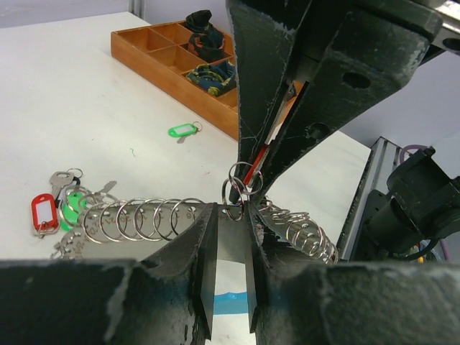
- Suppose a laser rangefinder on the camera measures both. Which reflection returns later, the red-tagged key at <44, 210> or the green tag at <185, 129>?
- the green tag
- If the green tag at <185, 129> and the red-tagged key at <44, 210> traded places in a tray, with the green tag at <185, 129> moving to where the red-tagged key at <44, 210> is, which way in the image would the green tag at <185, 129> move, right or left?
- left
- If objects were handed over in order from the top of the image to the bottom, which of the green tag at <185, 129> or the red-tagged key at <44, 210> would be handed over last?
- the red-tagged key
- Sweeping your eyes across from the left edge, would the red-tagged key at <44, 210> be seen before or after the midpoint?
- before
